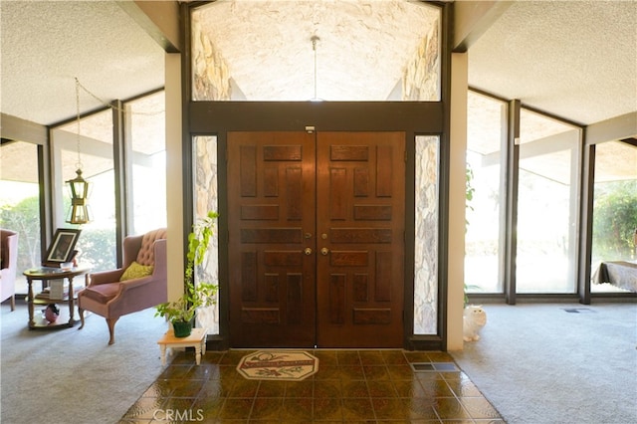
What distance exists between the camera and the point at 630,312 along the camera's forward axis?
13.7 feet

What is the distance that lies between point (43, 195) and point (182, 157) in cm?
307

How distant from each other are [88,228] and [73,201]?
1486mm

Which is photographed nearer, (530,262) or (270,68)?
(270,68)

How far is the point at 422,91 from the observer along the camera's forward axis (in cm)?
339

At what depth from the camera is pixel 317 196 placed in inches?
119

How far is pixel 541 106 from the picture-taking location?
4.32m

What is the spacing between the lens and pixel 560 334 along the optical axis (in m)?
3.45

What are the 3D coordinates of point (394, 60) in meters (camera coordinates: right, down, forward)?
(0.85, -1.70, 3.67)

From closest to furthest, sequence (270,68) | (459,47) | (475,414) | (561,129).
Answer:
(475,414), (459,47), (270,68), (561,129)

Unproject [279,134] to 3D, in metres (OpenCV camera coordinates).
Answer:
(-0.36, -0.71, 3.01)

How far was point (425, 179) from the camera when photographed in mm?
3166

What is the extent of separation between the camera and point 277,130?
118 inches

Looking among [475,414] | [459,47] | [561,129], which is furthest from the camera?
[561,129]

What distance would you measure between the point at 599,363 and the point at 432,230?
177 centimetres

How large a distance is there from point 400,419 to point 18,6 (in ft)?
13.4

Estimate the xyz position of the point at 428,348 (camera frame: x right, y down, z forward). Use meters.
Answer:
(1.02, 1.27, 3.04)

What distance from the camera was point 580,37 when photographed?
2.93 meters

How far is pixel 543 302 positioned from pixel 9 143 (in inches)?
296

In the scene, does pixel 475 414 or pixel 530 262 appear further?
pixel 530 262

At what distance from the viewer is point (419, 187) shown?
3.15m

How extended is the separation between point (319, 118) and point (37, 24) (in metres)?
2.47

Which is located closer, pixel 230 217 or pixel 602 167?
pixel 230 217
